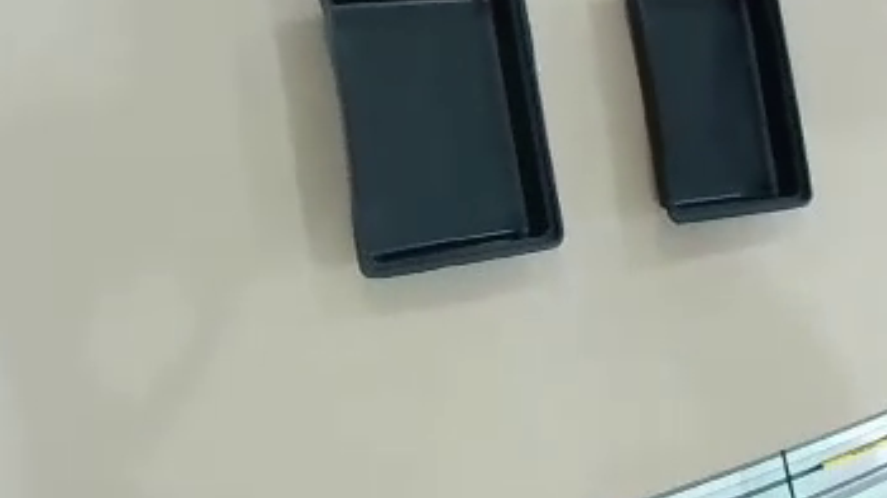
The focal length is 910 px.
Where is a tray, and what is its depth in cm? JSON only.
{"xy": [433, 56], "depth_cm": 58.7}
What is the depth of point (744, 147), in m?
0.681
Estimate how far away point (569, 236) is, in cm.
62.6
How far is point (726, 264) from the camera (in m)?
0.675
